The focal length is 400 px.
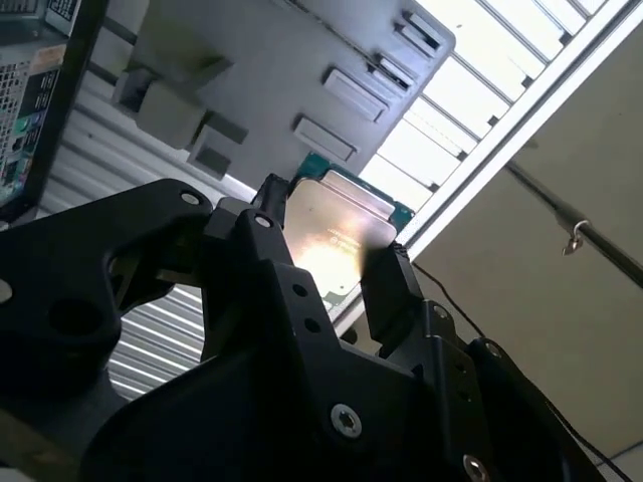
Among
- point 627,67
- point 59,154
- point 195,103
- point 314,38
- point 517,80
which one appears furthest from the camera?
point 627,67

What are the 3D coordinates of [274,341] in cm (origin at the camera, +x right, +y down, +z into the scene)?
(-0.9, 1.9, 7.5)

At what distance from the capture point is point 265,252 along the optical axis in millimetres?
95

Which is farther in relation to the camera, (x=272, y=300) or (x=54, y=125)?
(x=54, y=125)

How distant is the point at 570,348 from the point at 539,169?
34.41 inches

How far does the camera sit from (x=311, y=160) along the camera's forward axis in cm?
13.3

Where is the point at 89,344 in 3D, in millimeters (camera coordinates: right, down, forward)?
(-35, 16, 59)

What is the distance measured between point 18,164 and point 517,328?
1708 mm

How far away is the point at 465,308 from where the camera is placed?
1.551 m

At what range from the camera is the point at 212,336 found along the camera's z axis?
92mm

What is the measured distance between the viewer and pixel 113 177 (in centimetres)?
38.3

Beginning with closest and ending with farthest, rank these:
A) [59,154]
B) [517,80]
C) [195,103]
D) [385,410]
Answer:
[385,410], [195,103], [517,80], [59,154]

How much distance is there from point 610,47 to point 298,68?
257 millimetres

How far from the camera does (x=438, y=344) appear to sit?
96 mm

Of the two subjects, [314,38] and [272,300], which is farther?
[314,38]

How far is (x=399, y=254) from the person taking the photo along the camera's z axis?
145 mm

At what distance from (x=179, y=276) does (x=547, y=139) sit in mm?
1372

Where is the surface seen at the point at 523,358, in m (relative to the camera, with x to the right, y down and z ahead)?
(0.878, 0.514, 1.704)

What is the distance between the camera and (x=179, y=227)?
0.099 m

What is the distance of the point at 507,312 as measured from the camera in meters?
1.560

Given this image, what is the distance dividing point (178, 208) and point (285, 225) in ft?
0.160

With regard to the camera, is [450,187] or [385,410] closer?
[385,410]

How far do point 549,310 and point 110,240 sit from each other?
177.1 cm
